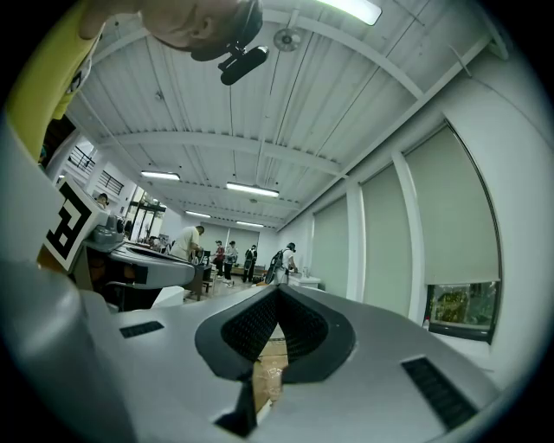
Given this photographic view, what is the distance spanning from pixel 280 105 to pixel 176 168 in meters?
2.933

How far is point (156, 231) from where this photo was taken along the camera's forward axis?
421.6cm

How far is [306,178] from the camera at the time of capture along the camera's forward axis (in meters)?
2.781

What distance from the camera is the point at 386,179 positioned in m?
1.521

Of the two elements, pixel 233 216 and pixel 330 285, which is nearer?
pixel 330 285

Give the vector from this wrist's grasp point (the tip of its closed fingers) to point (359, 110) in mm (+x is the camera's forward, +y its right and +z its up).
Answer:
(1075, 1028, 1442)

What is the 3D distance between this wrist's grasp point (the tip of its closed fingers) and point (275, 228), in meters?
4.873

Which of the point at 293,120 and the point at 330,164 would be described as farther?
the point at 330,164

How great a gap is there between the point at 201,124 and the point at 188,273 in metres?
2.428

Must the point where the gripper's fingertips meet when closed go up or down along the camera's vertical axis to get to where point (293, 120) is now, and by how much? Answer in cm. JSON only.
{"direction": "up", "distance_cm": 143.7}

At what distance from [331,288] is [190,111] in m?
3.821

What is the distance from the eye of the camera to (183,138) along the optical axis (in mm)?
1672

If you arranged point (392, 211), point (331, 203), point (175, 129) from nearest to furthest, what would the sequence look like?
point (392, 211) → point (175, 129) → point (331, 203)

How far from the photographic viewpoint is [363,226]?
1.846 m

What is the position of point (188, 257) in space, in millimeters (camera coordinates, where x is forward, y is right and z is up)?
(2201, -1743, -706)

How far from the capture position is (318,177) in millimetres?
2677

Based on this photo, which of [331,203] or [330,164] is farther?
[331,203]

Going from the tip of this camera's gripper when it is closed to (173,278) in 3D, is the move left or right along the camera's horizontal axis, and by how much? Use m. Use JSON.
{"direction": "left", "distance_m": 0.109}

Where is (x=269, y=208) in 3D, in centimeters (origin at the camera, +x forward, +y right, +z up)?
(459.8, -29.9, 43.0)

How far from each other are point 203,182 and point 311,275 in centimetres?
381.6

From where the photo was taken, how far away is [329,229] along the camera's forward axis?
2.803m

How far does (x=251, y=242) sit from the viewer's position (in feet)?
15.744

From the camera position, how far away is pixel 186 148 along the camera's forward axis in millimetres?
2076

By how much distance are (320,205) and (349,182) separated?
107.2 centimetres

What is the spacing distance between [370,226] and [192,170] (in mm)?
3922

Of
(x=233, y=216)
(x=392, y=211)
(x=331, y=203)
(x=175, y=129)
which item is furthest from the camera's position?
(x=233, y=216)

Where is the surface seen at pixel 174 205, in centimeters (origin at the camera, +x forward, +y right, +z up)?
(409.8, -384.9, 58.0)
